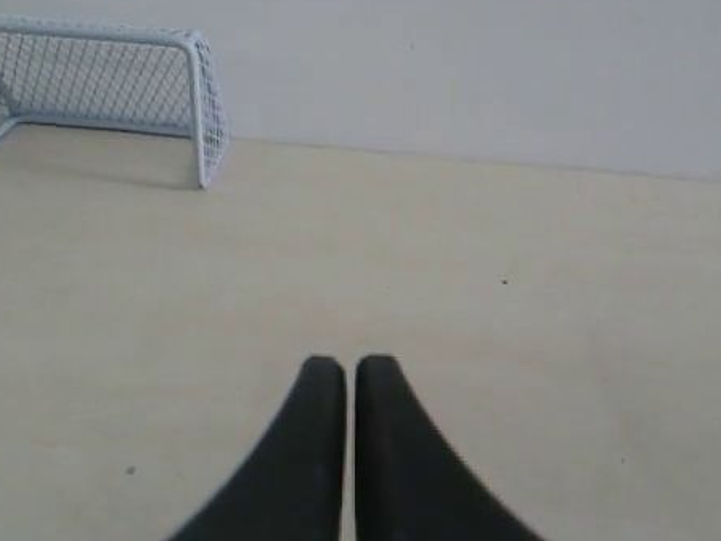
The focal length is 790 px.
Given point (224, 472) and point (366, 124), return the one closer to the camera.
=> Point (224, 472)
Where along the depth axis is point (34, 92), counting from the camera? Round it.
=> Roughly 67 cm
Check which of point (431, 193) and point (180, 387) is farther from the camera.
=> Point (431, 193)
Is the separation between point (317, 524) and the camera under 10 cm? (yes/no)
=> Yes
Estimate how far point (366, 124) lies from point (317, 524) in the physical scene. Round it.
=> Roughly 61 cm
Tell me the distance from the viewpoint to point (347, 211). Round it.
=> Roughly 61 cm
